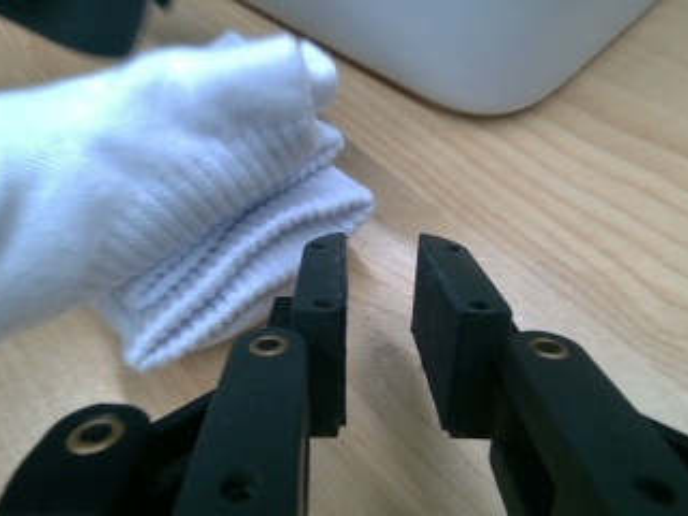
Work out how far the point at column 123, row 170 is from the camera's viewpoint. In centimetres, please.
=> 8.1 centimetres.
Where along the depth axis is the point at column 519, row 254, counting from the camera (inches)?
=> 5.3 inches.
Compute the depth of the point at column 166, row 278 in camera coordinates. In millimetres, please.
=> 94 millimetres.
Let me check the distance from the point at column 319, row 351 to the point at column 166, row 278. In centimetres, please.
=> 3.9 centimetres.
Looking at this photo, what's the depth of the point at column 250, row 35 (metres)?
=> 0.201 metres.
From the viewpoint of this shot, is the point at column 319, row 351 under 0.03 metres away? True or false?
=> False.
